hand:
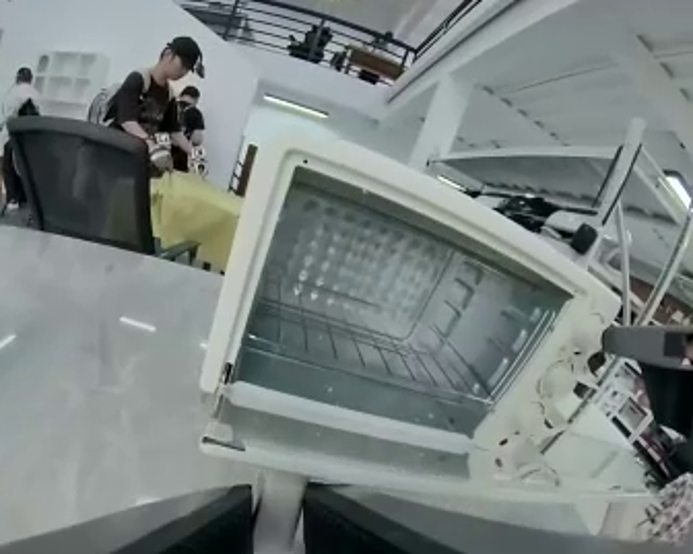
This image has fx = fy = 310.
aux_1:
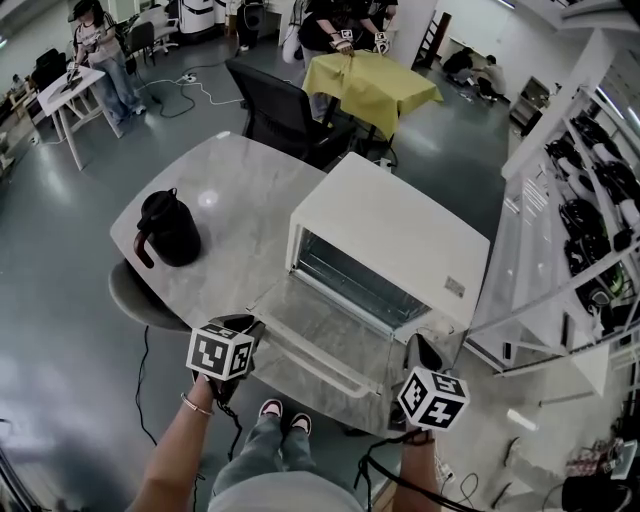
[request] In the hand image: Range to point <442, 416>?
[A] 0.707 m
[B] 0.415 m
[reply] B
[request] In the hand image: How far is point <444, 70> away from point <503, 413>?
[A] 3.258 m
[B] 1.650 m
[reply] A
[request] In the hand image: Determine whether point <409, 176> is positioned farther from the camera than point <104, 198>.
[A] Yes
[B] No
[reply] B
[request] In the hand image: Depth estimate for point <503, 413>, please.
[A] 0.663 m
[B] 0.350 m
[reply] B
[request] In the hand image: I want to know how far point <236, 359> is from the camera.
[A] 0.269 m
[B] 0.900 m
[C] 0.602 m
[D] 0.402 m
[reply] A
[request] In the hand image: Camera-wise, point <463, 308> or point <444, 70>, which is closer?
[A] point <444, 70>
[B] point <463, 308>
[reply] B
